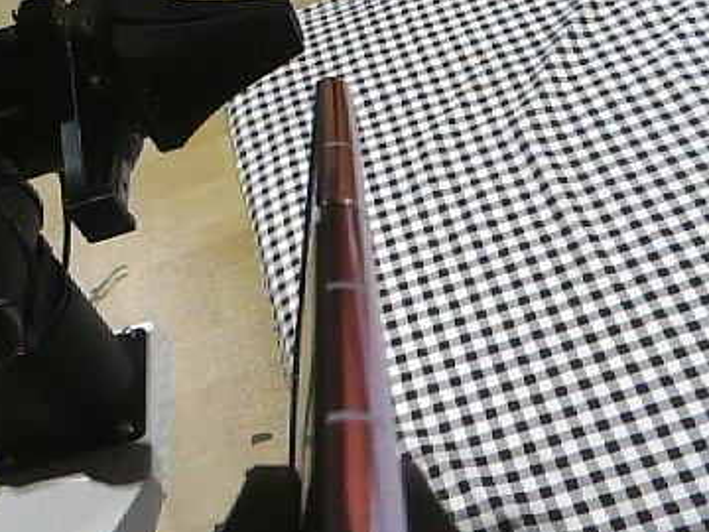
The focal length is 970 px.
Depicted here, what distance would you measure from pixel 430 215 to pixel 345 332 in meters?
0.89

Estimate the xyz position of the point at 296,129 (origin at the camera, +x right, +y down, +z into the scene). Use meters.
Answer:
(-0.069, -0.166, 1.185)

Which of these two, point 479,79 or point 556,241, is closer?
point 556,241

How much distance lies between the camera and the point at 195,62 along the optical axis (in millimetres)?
373

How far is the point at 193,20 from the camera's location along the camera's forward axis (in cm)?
37.4

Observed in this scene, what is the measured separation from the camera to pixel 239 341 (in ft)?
5.06

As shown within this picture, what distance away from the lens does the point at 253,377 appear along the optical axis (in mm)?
1478

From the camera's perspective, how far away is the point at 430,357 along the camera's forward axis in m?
0.87

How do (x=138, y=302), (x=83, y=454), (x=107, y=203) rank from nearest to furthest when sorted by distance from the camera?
(x=107, y=203) → (x=83, y=454) → (x=138, y=302)

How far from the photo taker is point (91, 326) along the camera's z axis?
55.4 centimetres

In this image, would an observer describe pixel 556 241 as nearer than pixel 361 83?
Yes

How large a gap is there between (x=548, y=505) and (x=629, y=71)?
523mm

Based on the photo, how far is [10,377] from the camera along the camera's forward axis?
0.51 meters

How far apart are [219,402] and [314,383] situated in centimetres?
137.1

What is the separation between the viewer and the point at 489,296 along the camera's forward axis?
0.90m

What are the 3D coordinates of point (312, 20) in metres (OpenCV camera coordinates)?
(-0.055, -0.326, 1.307)

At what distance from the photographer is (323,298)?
0.12 metres

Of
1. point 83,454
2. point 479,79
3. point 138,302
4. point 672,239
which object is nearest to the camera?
point 83,454

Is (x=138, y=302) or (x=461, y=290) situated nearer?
(x=461, y=290)

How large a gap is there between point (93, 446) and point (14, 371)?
8.2cm

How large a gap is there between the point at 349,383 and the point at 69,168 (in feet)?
0.89

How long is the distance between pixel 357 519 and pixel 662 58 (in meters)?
1.05

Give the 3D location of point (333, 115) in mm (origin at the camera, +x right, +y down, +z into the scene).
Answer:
(-4, -27, 178)
